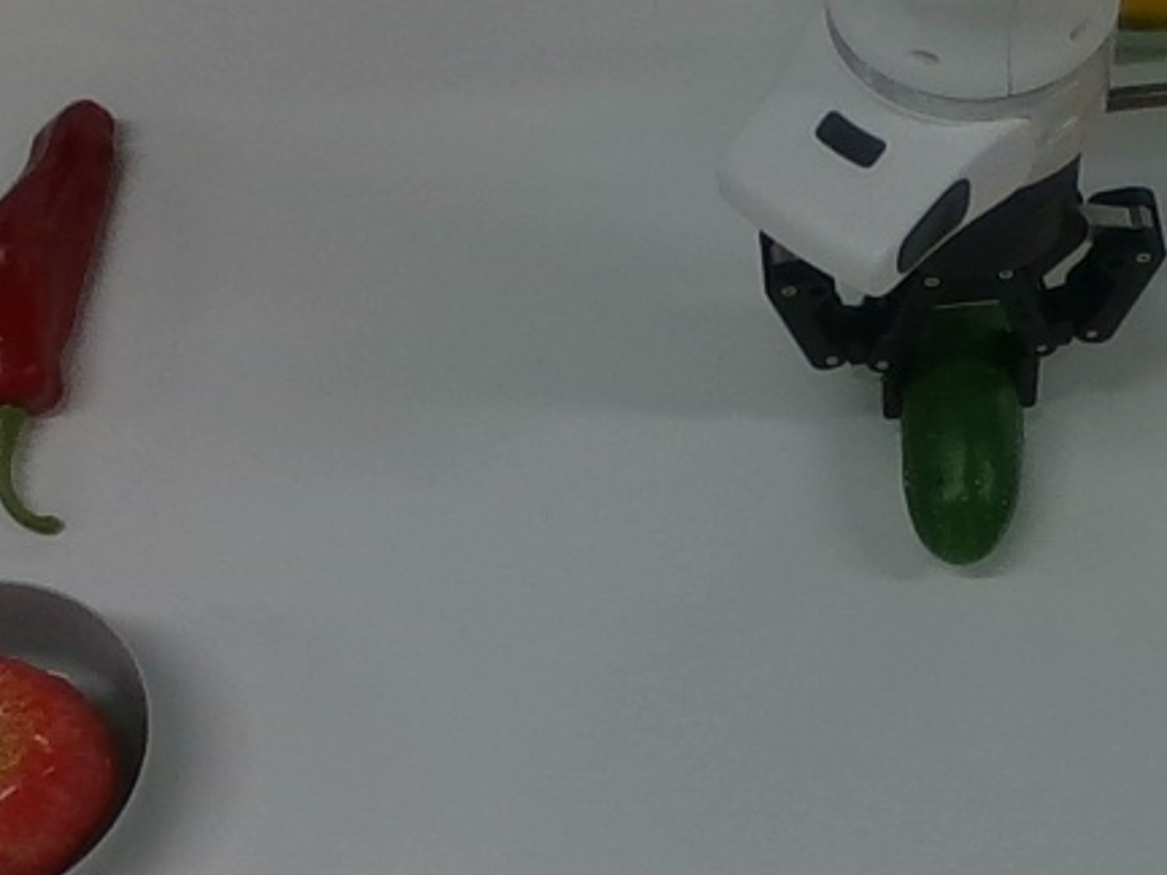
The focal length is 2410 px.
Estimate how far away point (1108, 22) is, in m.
0.694
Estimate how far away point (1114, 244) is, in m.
0.829
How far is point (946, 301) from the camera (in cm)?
83.7
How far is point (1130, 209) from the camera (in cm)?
82.9
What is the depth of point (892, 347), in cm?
85.6
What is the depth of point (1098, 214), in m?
0.822
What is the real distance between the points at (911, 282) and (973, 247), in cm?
5.4
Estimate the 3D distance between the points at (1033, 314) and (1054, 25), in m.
0.179
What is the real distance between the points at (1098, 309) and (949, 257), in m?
0.099
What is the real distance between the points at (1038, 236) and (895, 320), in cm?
7.8
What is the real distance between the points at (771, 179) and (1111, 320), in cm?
19.3
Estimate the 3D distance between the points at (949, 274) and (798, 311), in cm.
7.3
